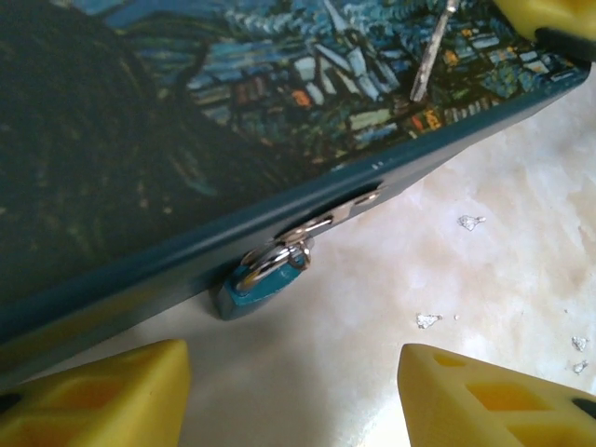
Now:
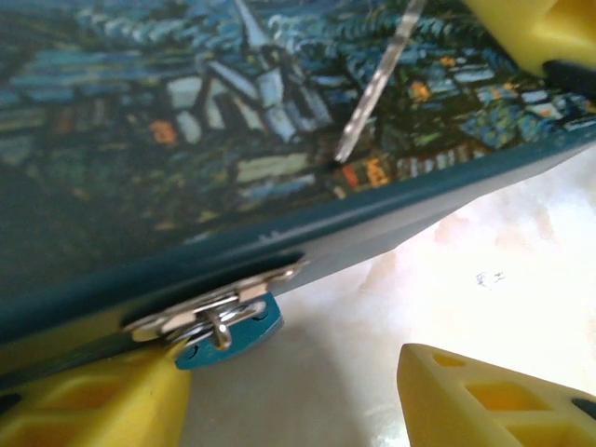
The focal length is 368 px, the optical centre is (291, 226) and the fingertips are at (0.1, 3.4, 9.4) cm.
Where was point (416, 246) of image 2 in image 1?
[414, 192]
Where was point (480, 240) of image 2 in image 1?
[465, 190]
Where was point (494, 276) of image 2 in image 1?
[474, 219]
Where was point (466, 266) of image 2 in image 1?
[451, 210]
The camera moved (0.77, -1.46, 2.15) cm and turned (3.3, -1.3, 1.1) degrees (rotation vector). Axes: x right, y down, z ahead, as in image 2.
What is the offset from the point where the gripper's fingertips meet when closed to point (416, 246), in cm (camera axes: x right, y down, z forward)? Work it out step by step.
Match in image 1: (414, 192)
Lens distortion: small
Corrected for the turn = (414, 192) rotated by (-3.3, 1.3, -1.1) degrees = (422, 211)
Parallax in y = 211 - 246 = -35 px
Pixels from centre = 211 - 226 = -15 px
Depth = (focal length * move down - pixels from centre * move ahead) / parallax = (368 * (-1.46) - (-15) * 2.15) / (-35) = (-537.28 - (-32.25)) / (-35) = -505.03 / (-35) = 14.4 cm
Right of the camera = (x - centre x) * depth / focal length = (416 - 291) * 14.4 / 368 = 4.9 cm
Down from the camera = (y - centre y) * depth / focal length = (246 - 226) * 14.4 / 368 = 0.8 cm
From the fingertips = (right, down, depth) - fingertips = (4.9, 0.8, 14.4) - (0.1, 3.4, 9.4) = (4.8, -2.6, 5.0) cm
Would closing now pinch that exact spot? no
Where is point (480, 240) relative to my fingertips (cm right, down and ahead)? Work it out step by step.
Match in image 1: (465, 190)
Lens distortion: small
Corrected for the turn = (465, 190) rotated by (-3.3, 1.3, -1.1) degrees = (474, 208)
Parallax in y = 208 - 240 = -32 px
Pixels from centre = 208 - 226 = -18 px
Depth = (focal length * move down - pixels from centre * move ahead) / parallax = (368 * (-1.46) - (-18) * 2.15) / (-32) = (-537.28 - (-38.7)) / (-32) = -498.58 / (-32) = 15.6 cm
Right of the camera = (x - centre x) * depth / focal length = (480 - 291) * 15.6 / 368 = 8.0 cm
Down from the camera = (y - centre y) * depth / focal length = (240 - 226) * 15.6 / 368 = 0.6 cm
From the fingertips = (right, down, depth) - fingertips = (8.0, 0.6, 15.6) - (0.1, 3.4, 9.4) = (7.9, -2.8, 6.2) cm
Would closing now pinch that exact spot? no
